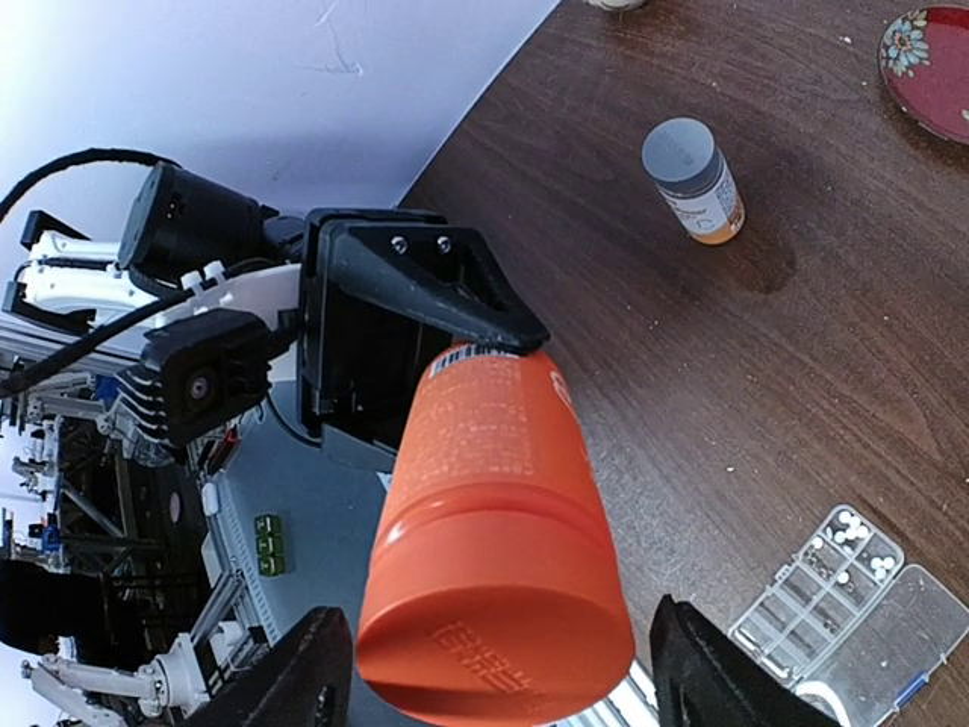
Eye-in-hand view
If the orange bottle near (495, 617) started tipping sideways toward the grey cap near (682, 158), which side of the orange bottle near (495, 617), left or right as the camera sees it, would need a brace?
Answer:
Right
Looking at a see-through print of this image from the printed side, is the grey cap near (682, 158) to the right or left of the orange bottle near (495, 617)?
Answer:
Right
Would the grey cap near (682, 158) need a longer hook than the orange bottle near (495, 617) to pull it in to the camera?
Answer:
Yes
